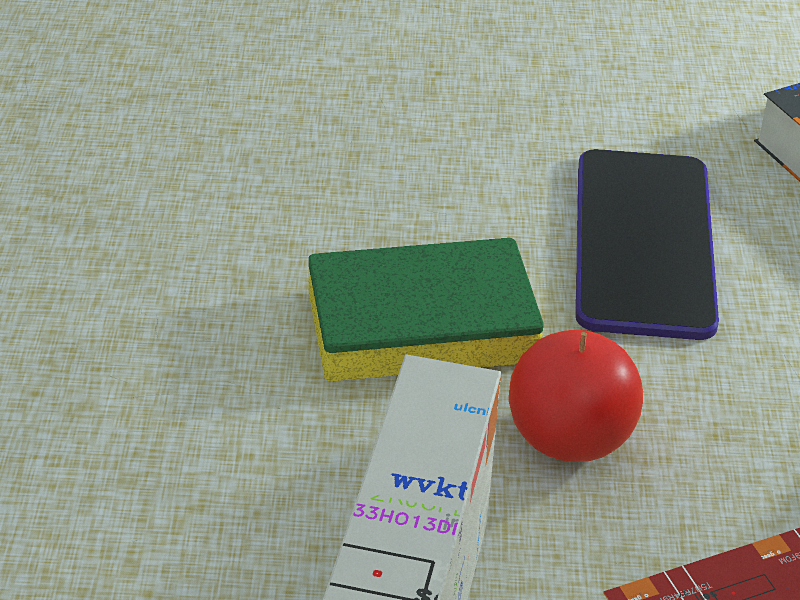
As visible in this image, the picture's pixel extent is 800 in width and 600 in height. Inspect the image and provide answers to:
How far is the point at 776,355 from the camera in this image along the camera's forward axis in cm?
83.1

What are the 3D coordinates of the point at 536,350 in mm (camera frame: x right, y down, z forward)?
(62, 23, 754)

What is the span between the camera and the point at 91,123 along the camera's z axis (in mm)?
963

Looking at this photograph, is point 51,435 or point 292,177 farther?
point 292,177

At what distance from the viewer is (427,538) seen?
2.003 ft

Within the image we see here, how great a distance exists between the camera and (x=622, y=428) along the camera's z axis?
0.74 metres

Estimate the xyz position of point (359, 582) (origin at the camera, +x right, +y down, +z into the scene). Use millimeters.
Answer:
(-14, 101, 594)

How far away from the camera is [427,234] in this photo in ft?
2.94

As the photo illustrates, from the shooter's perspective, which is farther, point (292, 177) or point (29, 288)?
point (292, 177)

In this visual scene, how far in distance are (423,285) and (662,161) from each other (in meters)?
0.19

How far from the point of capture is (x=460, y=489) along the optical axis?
62.9 centimetres

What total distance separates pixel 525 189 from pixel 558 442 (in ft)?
0.73

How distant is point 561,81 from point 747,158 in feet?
0.41

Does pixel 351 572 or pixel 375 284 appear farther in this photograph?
pixel 375 284

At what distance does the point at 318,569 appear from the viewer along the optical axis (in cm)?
72.0

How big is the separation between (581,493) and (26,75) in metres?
0.45

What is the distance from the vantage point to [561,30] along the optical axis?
1.05 metres
